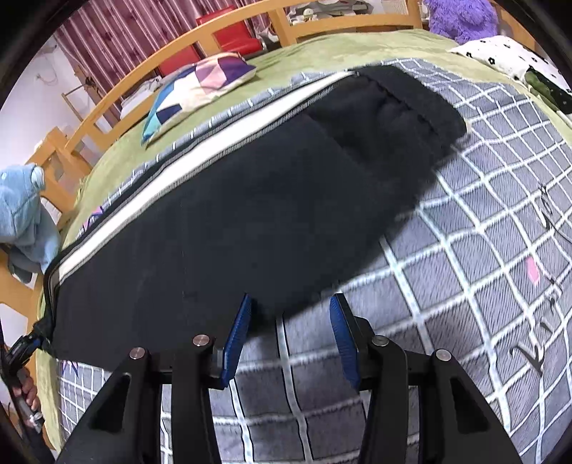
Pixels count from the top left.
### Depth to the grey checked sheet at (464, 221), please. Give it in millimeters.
129 millimeters.

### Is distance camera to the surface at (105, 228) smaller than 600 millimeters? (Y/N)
Y.

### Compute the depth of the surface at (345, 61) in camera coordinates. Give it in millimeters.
381 millimeters.

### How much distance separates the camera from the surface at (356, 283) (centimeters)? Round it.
14 centimeters.

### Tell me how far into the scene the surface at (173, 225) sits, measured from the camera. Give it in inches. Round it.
8 inches.

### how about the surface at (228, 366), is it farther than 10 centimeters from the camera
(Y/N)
N.

